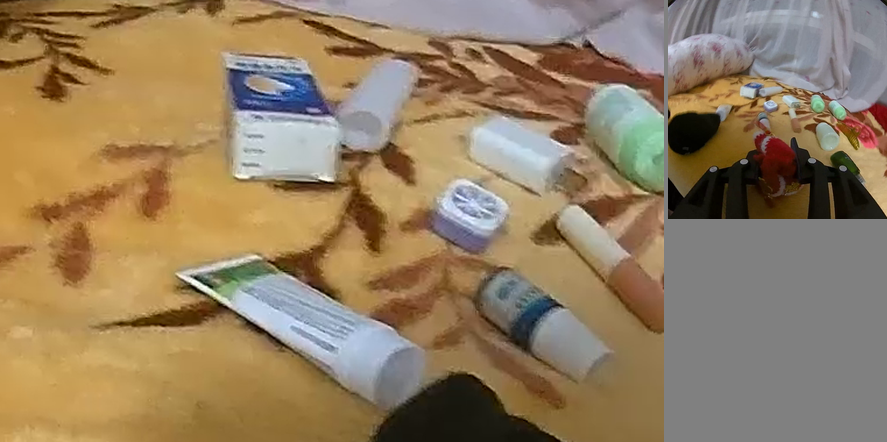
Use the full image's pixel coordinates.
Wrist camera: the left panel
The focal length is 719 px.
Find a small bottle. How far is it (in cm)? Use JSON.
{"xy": [539, 322], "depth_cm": 26.6}
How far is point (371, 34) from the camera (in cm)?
55.1
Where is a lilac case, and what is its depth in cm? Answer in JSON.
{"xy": [469, 212], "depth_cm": 32.6}
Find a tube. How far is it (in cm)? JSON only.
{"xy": [307, 330], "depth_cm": 23.5}
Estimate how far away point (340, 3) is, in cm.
58.4
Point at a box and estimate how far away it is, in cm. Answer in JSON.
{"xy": [275, 133], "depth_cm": 33.7}
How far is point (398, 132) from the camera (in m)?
0.415
